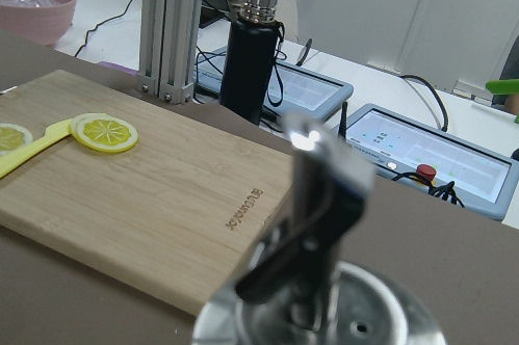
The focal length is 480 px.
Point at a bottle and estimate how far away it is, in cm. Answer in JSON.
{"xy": [254, 30], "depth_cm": 66.9}
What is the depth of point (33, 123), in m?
0.485
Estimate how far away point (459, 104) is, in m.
1.081
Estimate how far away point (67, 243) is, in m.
0.366
